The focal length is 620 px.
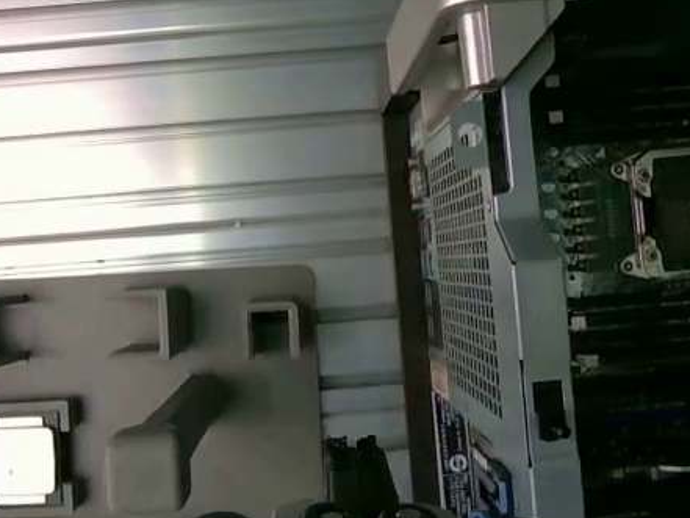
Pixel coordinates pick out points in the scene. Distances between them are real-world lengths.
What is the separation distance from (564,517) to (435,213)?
0.498 ft

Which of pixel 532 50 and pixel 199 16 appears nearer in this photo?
pixel 532 50

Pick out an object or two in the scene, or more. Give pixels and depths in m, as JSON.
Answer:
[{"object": "plate", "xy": [229, 377], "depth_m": 0.363}]

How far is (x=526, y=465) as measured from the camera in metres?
0.21

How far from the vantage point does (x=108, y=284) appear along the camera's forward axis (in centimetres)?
35.6

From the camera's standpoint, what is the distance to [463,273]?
0.888 feet

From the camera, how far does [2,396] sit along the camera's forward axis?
1.154 feet

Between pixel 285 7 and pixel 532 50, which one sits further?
pixel 285 7

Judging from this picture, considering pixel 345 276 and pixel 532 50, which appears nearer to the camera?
pixel 532 50

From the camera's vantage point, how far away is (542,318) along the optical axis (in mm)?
208

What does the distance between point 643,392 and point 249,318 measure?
0.747 ft

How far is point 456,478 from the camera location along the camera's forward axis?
35.8cm

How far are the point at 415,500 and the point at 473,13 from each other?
0.864ft

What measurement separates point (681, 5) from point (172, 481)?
0.974ft

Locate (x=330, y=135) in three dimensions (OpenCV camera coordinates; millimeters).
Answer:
(-9, -74, 372)

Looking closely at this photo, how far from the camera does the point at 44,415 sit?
0.34m

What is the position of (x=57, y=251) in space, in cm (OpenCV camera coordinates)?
(-17.3, -0.5, 36.2)

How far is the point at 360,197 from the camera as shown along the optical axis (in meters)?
0.37
